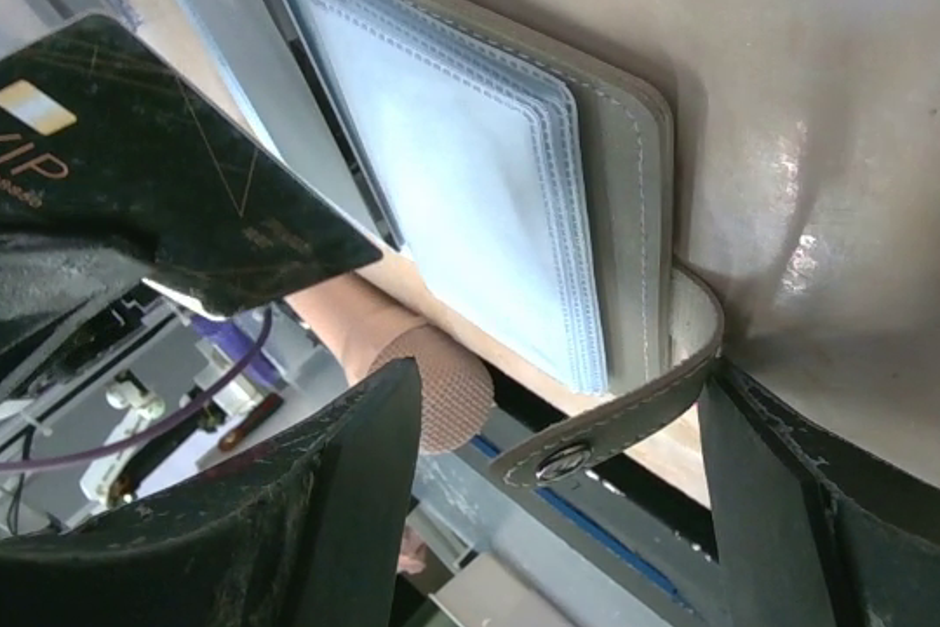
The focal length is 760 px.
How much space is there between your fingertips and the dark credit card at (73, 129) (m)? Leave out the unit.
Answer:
0.11
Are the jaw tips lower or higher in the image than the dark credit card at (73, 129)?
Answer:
lower
